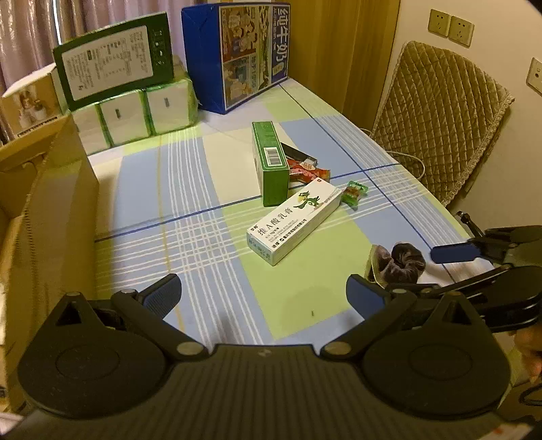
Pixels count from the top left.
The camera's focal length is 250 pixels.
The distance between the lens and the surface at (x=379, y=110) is 0.888 m.
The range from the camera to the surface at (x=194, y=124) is 0.450 m.
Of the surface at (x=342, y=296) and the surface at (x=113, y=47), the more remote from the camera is the surface at (x=113, y=47).
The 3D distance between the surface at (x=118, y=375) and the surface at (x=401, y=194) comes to 0.386 m.
